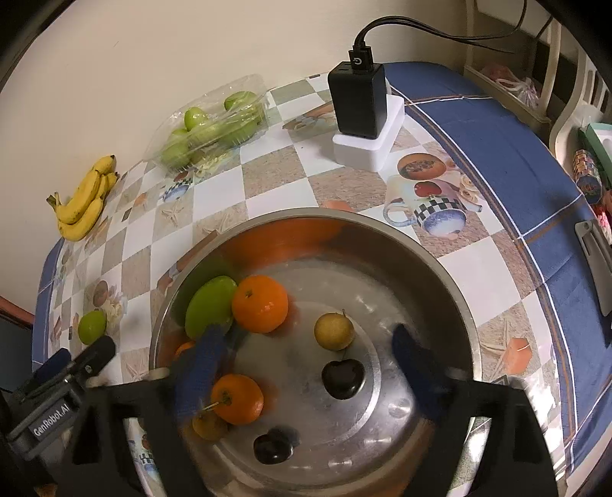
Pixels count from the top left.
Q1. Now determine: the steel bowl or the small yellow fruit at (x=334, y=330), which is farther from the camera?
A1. The steel bowl.

